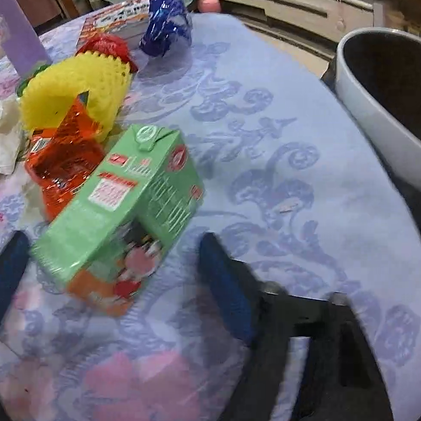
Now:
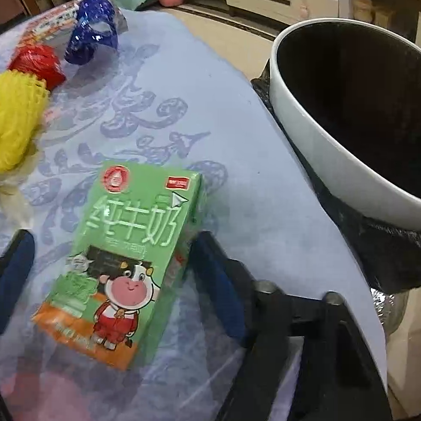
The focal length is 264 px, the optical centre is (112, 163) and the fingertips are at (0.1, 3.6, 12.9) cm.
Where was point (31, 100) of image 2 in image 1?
[120, 80]
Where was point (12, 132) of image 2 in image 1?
[105, 106]
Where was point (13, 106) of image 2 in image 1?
[104, 82]
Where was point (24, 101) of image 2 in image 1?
[115, 78]
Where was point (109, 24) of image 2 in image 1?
[184, 19]
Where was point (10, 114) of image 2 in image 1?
[101, 88]
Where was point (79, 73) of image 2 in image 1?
[150, 65]
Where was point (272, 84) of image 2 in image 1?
[341, 82]
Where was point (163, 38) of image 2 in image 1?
[232, 36]
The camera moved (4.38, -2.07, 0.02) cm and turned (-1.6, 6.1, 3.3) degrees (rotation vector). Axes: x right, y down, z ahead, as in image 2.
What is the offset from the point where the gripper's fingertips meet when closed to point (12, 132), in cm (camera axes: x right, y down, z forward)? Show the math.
In image 1: (105, 106)
Lens distortion: too large to triangulate
Estimated depth ≈ 17.4 cm
Right of the camera ≈ -7.0 cm
Down from the camera ≈ -2.2 cm
Offset = (right, down, depth) - fingertips = (-7.0, -2.2, 17.4) - (0.1, 3.6, 12.9) = (-7.1, -5.8, 4.5) cm
Would closing now pinch that exact spot? no
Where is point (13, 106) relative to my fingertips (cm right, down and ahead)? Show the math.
In image 1: (104, 82)
Lens distortion: too large to triangulate
Estimated depth ≈ 18.0 cm
Right of the camera ≈ -7.2 cm
Down from the camera ≈ -4.2 cm
Offset = (right, down, depth) - fingertips = (-7.2, -4.2, 18.0) - (0.1, 3.6, 12.9) = (-7.3, -7.8, 5.1) cm
Would closing now pinch that exact spot? no
